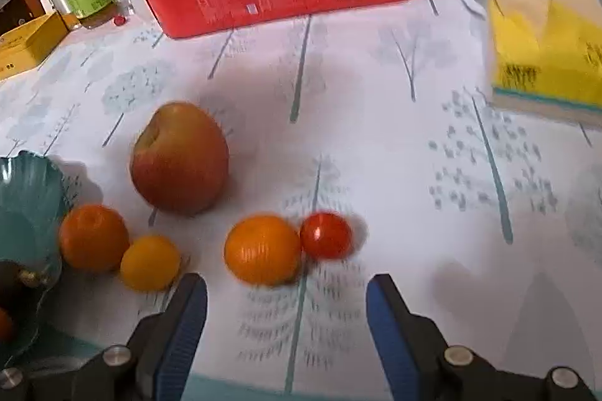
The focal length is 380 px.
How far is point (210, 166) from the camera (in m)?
0.219
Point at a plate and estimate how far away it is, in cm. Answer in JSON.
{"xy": [20, 196], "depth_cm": 28.2}
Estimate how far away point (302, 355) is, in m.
0.176
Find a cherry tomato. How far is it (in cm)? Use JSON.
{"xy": [327, 236], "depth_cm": 18.8}
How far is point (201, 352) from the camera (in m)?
0.186
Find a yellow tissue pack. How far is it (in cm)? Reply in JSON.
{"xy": [559, 56], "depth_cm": 19.4}
